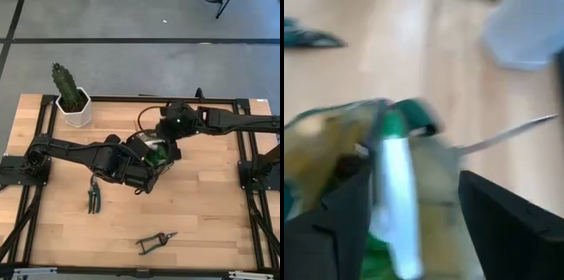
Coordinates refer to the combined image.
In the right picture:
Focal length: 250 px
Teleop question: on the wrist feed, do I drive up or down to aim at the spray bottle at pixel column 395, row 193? Down, toward the spray bottle at pixel column 395, row 193.
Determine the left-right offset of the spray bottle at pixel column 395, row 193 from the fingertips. About 1.0cm to the left.
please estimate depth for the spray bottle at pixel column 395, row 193 13.6cm, roughly.
